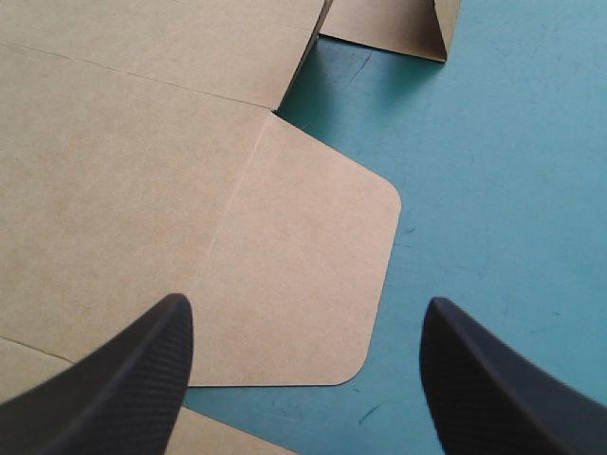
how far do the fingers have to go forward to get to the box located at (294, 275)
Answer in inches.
5 inches.
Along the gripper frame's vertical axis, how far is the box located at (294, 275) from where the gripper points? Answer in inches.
Down: 2 inches.
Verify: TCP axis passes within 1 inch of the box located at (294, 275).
nope
